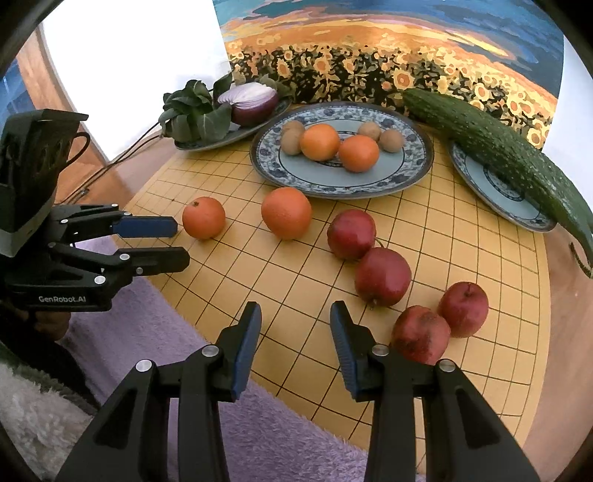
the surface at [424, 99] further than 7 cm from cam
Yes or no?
Yes.

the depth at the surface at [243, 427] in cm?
9.3 cm.

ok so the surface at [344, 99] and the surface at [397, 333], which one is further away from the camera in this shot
The surface at [344, 99].

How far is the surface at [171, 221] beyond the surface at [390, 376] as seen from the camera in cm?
11.4 cm.

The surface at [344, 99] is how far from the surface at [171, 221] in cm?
27.0 cm.

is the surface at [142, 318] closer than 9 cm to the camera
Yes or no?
No.

